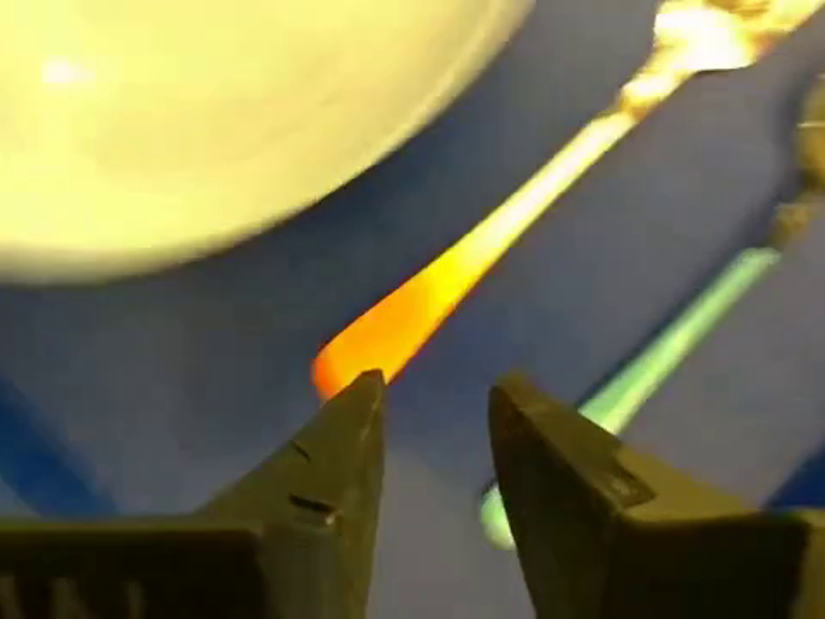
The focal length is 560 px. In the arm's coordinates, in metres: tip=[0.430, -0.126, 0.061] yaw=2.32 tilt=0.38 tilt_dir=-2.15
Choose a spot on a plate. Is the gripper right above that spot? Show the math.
Plate: pixel (158, 119)
Going straight down, the gripper lands at: (448, 373)
Error right in the picture ~ -0.085 m
Error up in the picture ~ 0.073 m
Picture right, in the arm's axes = (cos(yaw), sin(yaw)) = (cos(2.32), sin(2.32)) = (-0.681, 0.732)
Picture up, in the arm's axes = (-sin(yaw), cos(yaw)) = (-0.732, -0.681)
Move = error right * picture right + error up * picture up = -0.085 * (-0.681, 0.732) + 0.073 * (-0.732, -0.681) = (0.004, -0.112) m
Goal = tip + move = (0.430, -0.126) + (0.004, -0.112) = (0.434, -0.238) m
Distance to move = sqrt(0.004**2 + (-0.112)**2) = 0.112 m
Lined up (within 0.02 m)? 0.112 >= 0.02, so no
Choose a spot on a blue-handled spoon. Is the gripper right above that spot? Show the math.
Blue-handled spoon: pixel (674, 344)
Going straight down, the gripper lands at: (448, 373)
Error right in the picture ~ 0.064 m
Error up in the picture ~ 0.009 m
Picture right, in the arm's axes = (cos(yaw), sin(yaw)) = (cos(2.32), sin(2.32)) = (-0.681, 0.732)
Picture up, in the arm's axes = (-sin(yaw), cos(yaw)) = (-0.732, -0.681)
Move = error right * picture right + error up * picture up = 0.064 * (-0.681, 0.732) + 0.009 * (-0.732, -0.681) = (-0.050, 0.041) m
Goal = tip + move = (0.430, -0.126) + (-0.050, 0.041) = (0.380, -0.085) m
Distance to move = sqrt((-0.050)**2 + 0.041**2) = 0.065 m
Lined up (within 0.02 m)? 0.065 >= 0.02, so no
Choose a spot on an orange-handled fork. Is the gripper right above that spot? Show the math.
Orange-handled fork: pixel (433, 301)
Going straight down, the gripper lands at: (448, 373)
Error right in the picture ~ -0.004 m
Error up in the picture ~ 0.020 m
Picture right, in the arm's axes = (cos(yaw), sin(yaw)) = (cos(2.32), sin(2.32)) = (-0.681, 0.732)
Picture up, in the arm's axes = (-sin(yaw), cos(yaw)) = (-0.732, -0.681)
Move = error right * picture right + error up * picture up = -0.004 * (-0.681, 0.732) + 0.020 * (-0.732, -0.681) = (-0.012, -0.017) m
Goal = tip + move = (0.430, -0.126) + (-0.012, -0.017) = (0.418, -0.143) m
Distance to move = sqrt((-0.012)**2 + (-0.017)**2) = 0.021 m
Lined up (within 0.02 m)? 0.021 >= 0.02, so no
